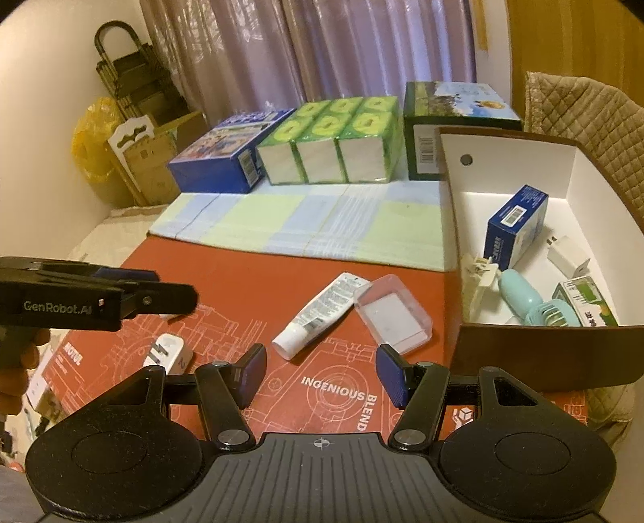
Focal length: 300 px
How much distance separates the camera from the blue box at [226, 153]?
Close to 55.6 centimetres.
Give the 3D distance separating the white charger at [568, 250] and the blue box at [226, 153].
Roughly 61.6 centimetres in a straight line.
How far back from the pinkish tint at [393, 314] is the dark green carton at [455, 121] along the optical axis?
It's 6.3 centimetres deeper.
